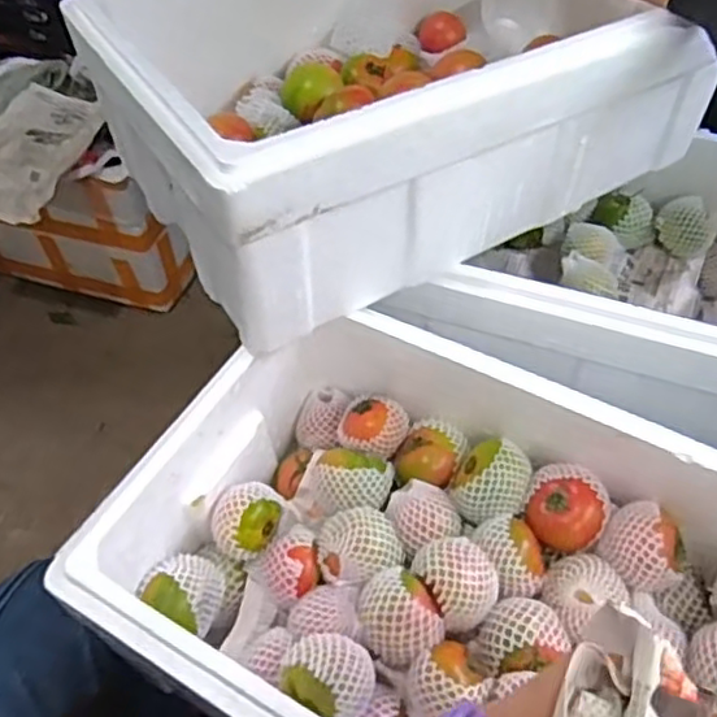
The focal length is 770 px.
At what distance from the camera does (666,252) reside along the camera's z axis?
0.831m

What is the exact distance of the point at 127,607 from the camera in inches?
20.05

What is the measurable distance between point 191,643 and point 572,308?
0.409 m

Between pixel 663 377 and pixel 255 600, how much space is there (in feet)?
1.274

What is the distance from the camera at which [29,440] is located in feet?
4.924

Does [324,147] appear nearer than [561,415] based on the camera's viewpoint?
Yes

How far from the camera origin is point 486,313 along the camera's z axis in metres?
0.682

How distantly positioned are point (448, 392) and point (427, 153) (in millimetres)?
213

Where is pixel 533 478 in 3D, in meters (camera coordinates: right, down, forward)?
(0.141, 0.096, 0.619)

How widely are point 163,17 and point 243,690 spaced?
1.773 feet

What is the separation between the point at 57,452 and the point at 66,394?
119 millimetres

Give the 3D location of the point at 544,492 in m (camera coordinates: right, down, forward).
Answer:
(0.146, 0.105, 0.603)

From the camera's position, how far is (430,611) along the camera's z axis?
54.9 centimetres

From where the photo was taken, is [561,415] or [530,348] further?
[530,348]

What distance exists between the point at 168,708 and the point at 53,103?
4.326 feet

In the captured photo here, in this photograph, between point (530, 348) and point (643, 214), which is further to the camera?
point (643, 214)

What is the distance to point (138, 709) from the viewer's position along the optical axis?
24.34 inches

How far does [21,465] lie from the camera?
1479 millimetres

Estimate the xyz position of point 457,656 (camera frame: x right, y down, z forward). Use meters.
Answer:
(0.070, 0.207, 0.545)

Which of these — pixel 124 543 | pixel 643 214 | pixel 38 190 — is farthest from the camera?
pixel 38 190

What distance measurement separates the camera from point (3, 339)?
1710 millimetres

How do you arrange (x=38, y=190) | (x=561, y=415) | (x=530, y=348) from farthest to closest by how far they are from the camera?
(x=38, y=190) → (x=530, y=348) → (x=561, y=415)

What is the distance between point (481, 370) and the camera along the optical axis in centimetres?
63.3
